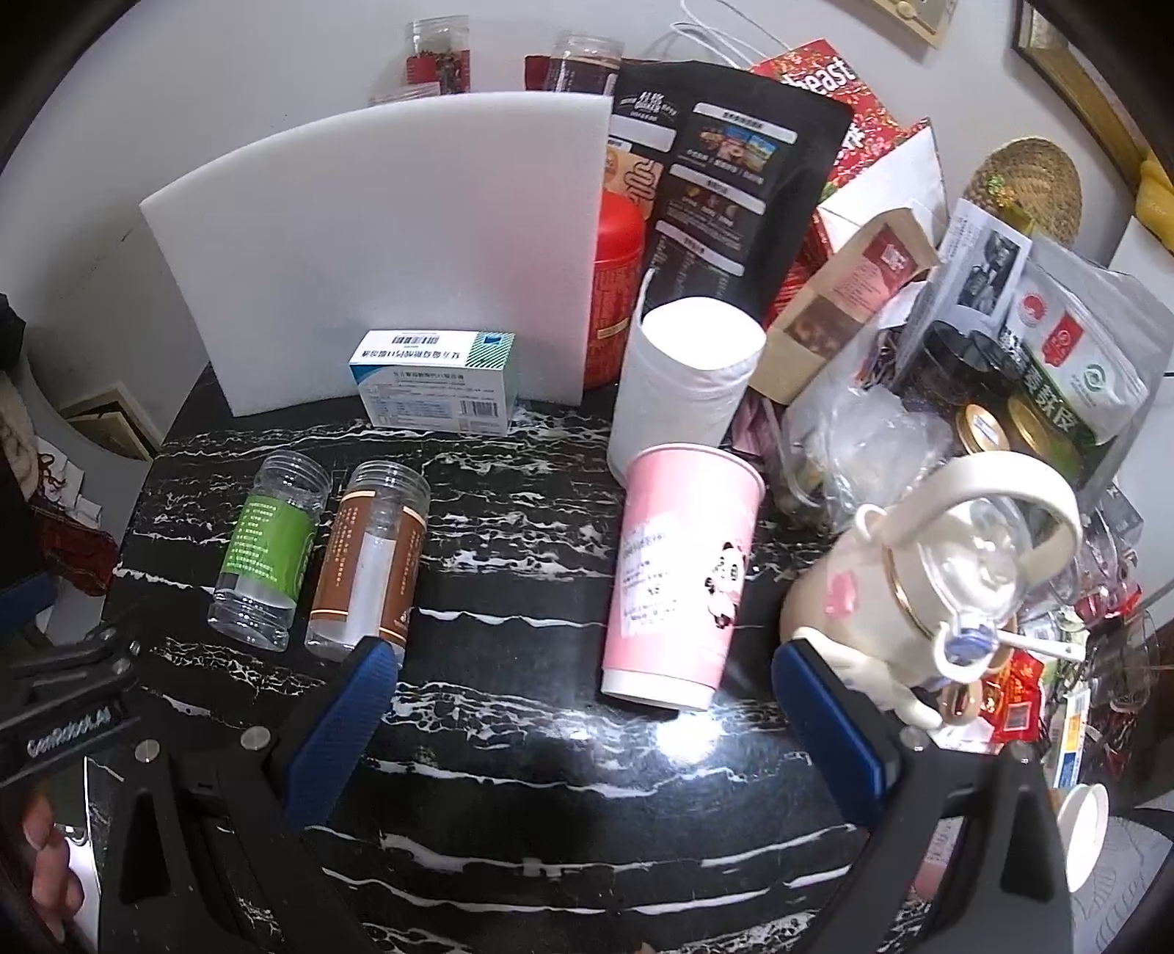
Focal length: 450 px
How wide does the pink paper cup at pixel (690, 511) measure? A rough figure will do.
70 millimeters.

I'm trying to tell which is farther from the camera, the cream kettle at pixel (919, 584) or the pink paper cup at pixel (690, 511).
The pink paper cup.

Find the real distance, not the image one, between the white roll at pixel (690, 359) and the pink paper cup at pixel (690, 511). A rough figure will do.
81 millimeters.

